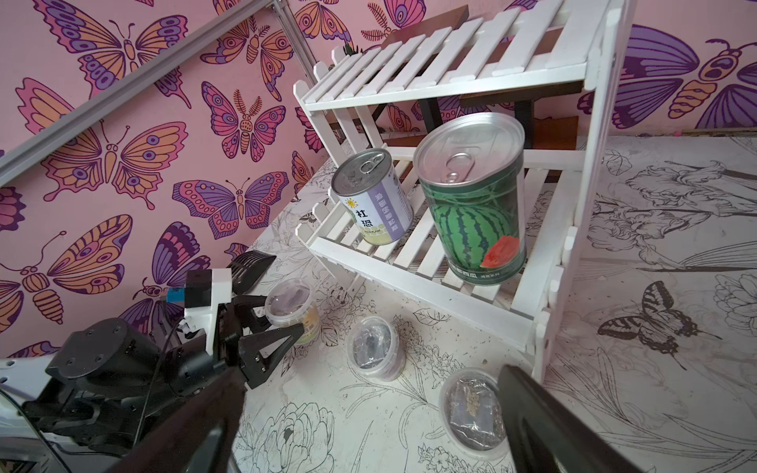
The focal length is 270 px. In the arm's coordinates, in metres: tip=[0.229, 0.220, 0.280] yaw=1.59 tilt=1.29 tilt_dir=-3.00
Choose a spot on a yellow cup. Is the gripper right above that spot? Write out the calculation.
Yellow cup: at (286, 298)
Spot straight below the gripper: below the image
Offset right in the image ≈ -0.199 m
Offset up in the image ≈ 0.173 m
Image right, in the arm's axes = (cos(yaw), sin(yaw)) = (cos(1.59), sin(1.59)) = (-0.019, 1.000)
Image up, in the arm's axes = (-sin(yaw), cos(yaw)) = (-1.000, -0.019)
Move = offset right × image right + offset up × image up = -0.199 × (-0.019, 1.000) + 0.173 × (-1.000, -0.019) = (-0.169, -0.202) m
New position = tip + move = (0.229, 0.220) + (-0.169, -0.202) = (0.060, 0.018) m
Distance to move = √((-0.169)² + (-0.202)²) = 0.263 m
Lined up (within 0.02 m)? 0.263 ≥ 0.02, so no
